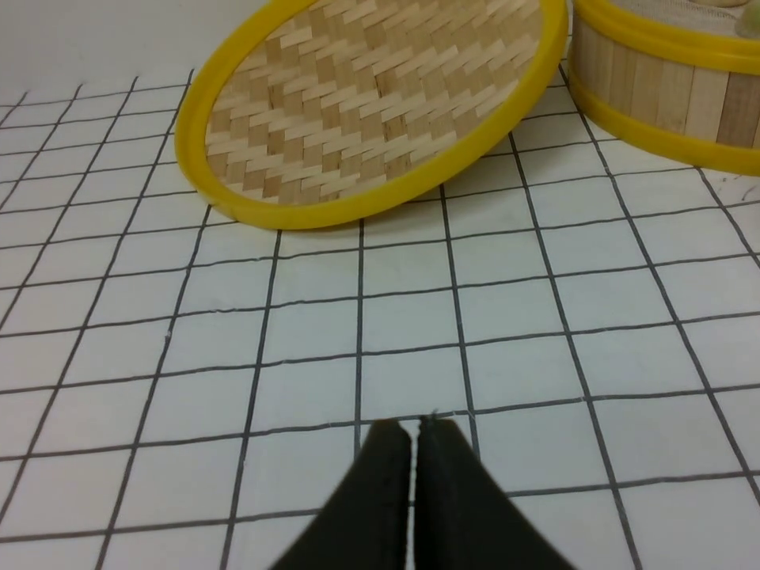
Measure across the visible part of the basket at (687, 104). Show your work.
True size ≈ 7.3 cm
Edge pixels: (721, 170), (743, 38)
Size in pixels = sqrt((743 - 721)^2 + (170 - 38)^2) = 134 px
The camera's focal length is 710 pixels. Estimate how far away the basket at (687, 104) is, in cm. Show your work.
Distance from the camera = focal length * true size / size in pixels = 710 * 7.3 / 134 = 38.7 cm
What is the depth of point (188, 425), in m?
0.307
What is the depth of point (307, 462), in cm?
28.6
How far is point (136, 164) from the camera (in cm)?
48.2
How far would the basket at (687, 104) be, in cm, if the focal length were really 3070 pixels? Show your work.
Distance from the camera = focal length * true size / size in pixels = 3070 * 7.3 / 134 = 167.2 cm
